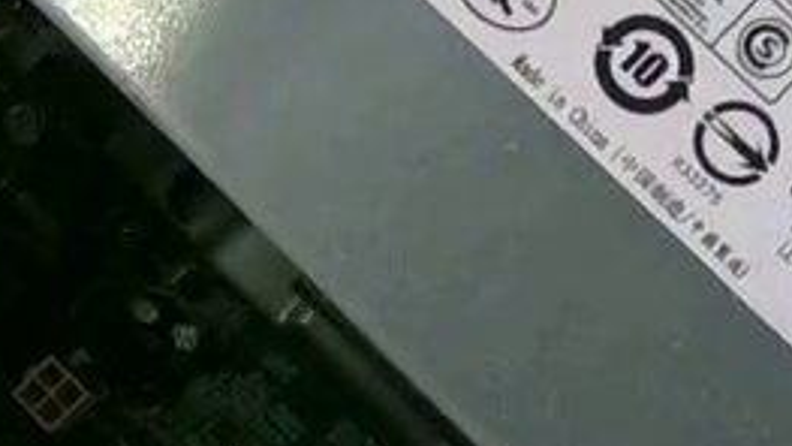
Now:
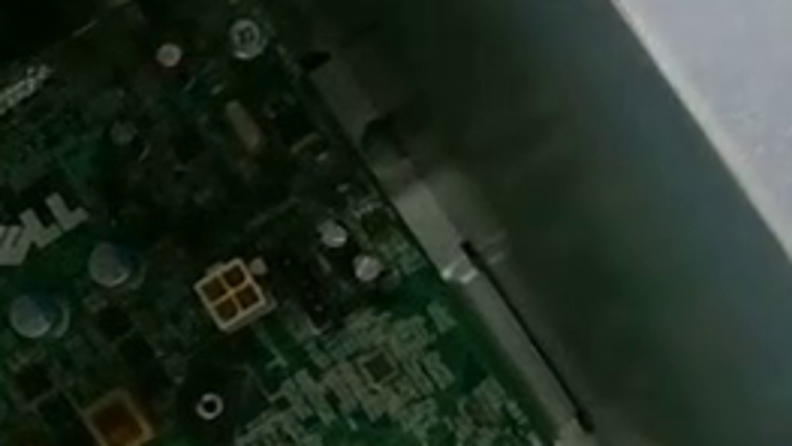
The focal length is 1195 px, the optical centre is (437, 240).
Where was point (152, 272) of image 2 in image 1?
out of view
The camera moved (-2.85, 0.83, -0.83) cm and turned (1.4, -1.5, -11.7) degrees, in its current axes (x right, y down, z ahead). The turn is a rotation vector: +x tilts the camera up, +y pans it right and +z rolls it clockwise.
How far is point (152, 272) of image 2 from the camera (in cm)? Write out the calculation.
Same point in image 1: out of view, so can't triangulate
Estimated depth ≈ 22.6 cm
